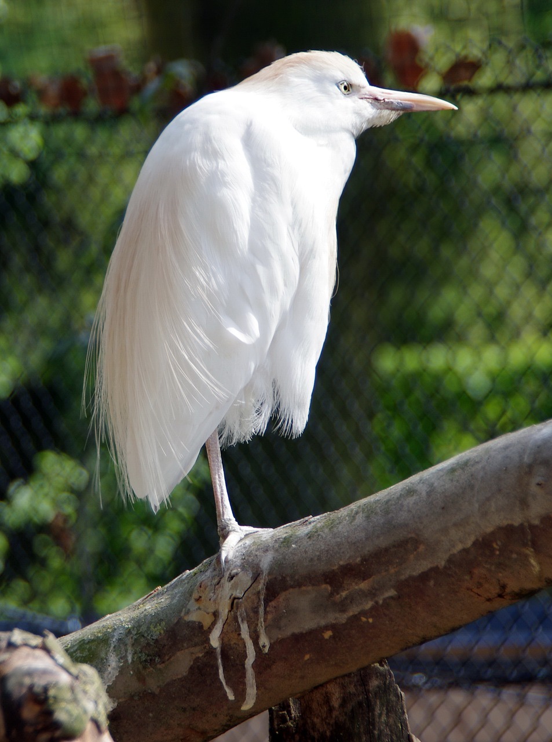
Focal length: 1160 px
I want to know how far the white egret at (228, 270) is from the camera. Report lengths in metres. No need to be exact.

Somewhere near 0.69 metres.

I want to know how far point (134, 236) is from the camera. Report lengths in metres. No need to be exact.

Somewhere near 0.73 metres.

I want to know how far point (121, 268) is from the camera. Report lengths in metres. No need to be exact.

Somewhere near 0.74 metres.

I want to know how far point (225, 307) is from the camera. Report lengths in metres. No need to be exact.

Somewhere near 0.69 metres.

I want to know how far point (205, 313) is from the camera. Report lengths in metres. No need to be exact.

Somewhere near 0.69 metres.

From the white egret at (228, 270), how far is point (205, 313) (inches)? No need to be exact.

Looks like 1 inch.

